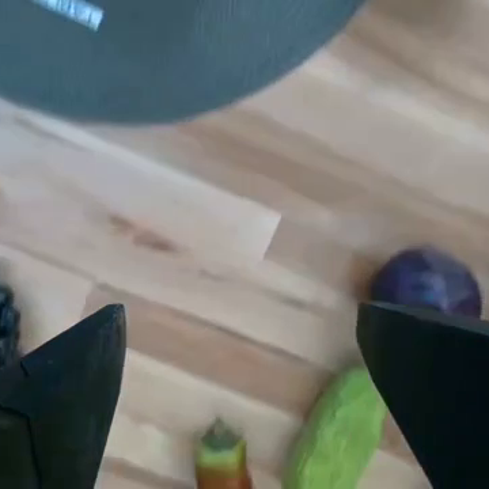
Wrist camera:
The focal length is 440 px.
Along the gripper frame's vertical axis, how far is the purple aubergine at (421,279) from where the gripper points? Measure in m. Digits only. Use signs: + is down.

0.051

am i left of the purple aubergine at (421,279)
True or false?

True.

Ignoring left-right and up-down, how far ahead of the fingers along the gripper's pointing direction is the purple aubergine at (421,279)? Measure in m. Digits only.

0.134

